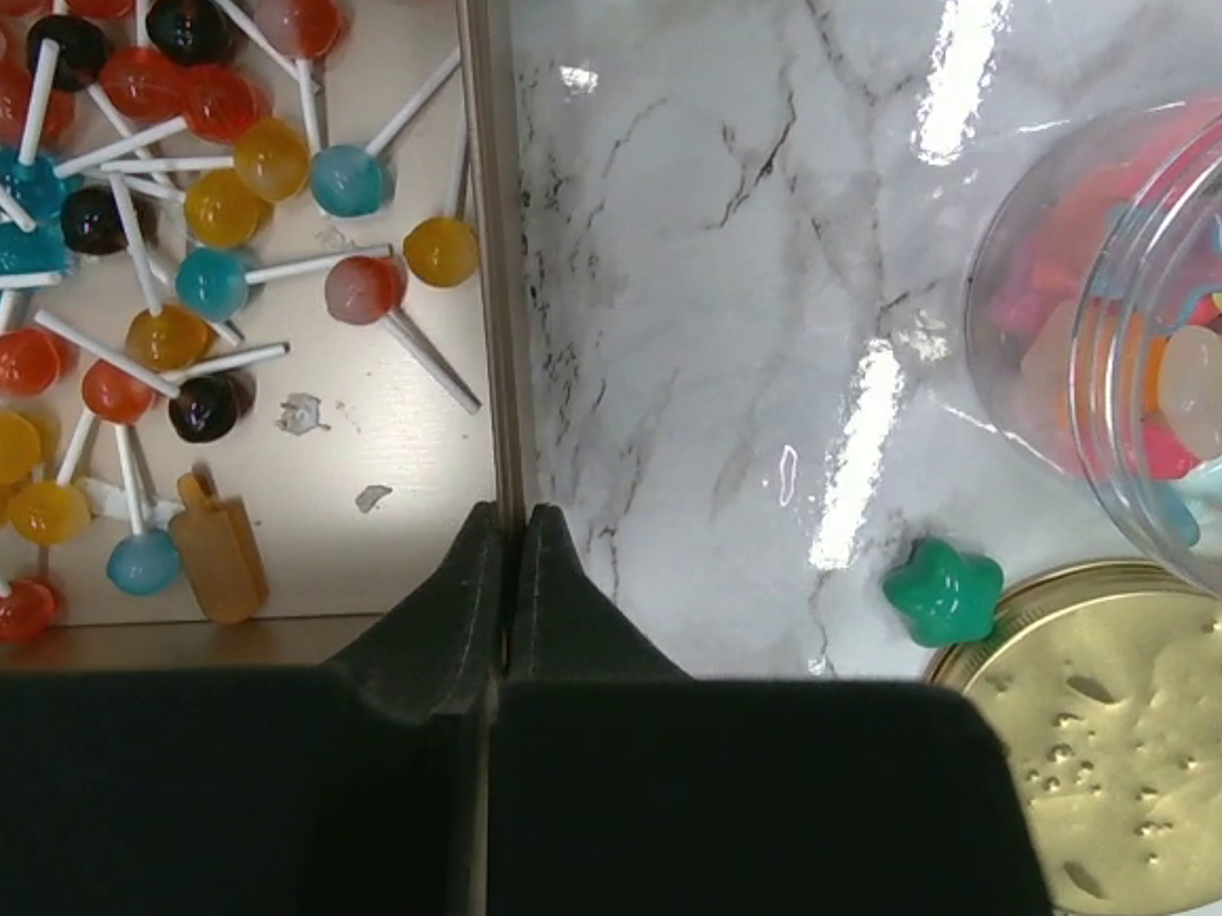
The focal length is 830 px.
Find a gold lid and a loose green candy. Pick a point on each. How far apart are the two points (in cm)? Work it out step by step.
Gold lid: at (1125, 750), depth ≈ 17.8 cm
Loose green candy: at (940, 592), depth ≈ 17.3 cm
Gap across the image ≈ 5.6 cm
Depth gap = 17.8 - 17.3 = 0.5 cm
Distance = √(gap across the image² + depth gap²) = √(5.6² + 0.5²) = 5.6 cm
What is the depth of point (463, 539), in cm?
12.1
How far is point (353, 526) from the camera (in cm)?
18.1
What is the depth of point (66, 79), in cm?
16.1
